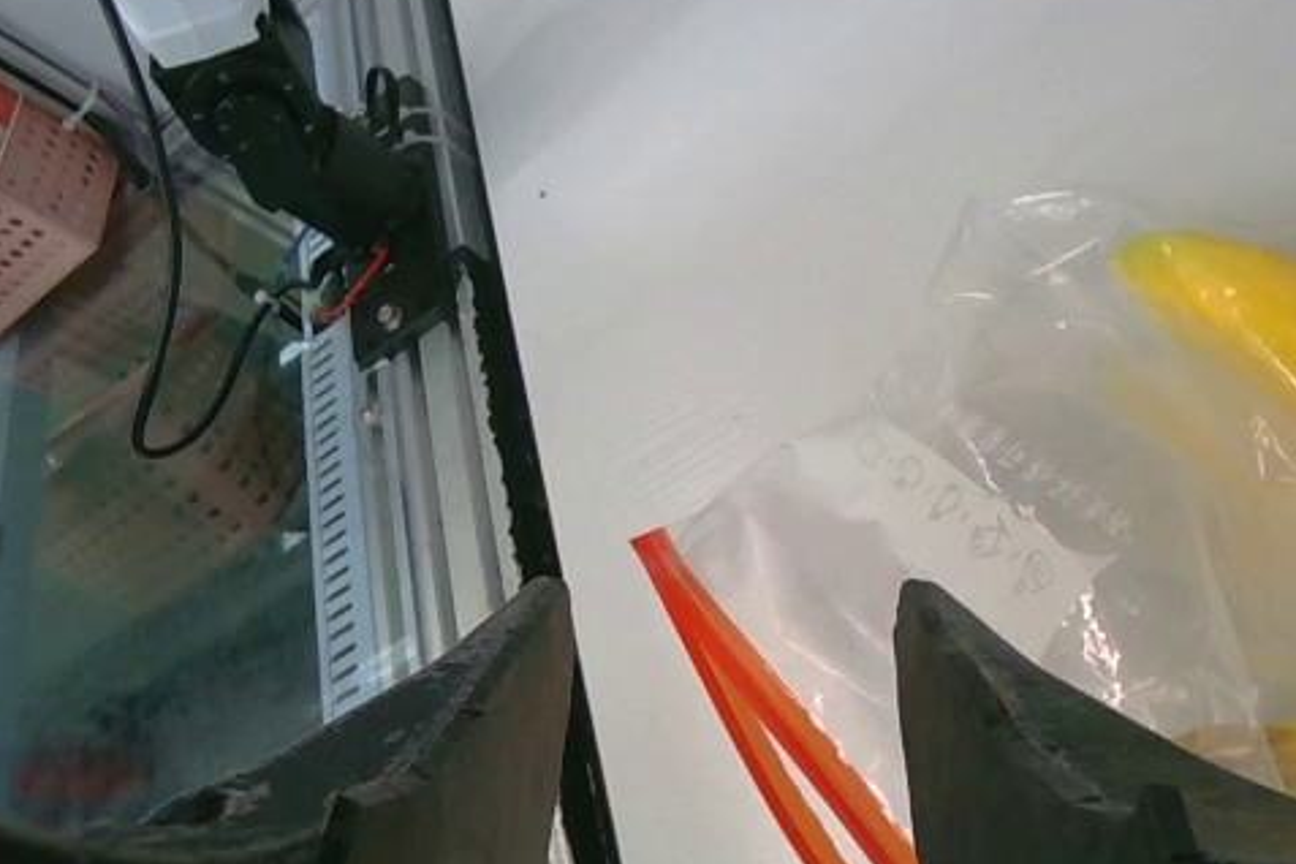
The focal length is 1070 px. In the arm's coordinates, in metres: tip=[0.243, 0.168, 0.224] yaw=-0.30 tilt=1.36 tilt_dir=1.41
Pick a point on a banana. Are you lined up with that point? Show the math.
Banana: pixel (1275, 316)
Where the gripper would land if lowered straight down: (1123, 785)
Offset right in the picture ~ 0.070 m
Offset up in the picture ~ 0.101 m
Picture right, in the arm's axes = (cos(yaw), sin(yaw)) = (cos(-0.30), sin(-0.30)) = (0.955, -0.296)
Picture up, in the arm's axes = (-sin(yaw), cos(yaw)) = (0.296, 0.955)
Move = offset right * picture right + offset up * picture up = 0.070 * (0.955, -0.296) + 0.101 * (0.296, 0.955) = (0.097, 0.076) m
Goal = tip + move = (0.243, 0.168) + (0.097, 0.076) = (0.340, 0.244) m
Length of the move = sqrt(0.097**2 + 0.076**2) = 0.123 m
Lined up (within 0.02 m)? 0.123 >= 0.02, so no
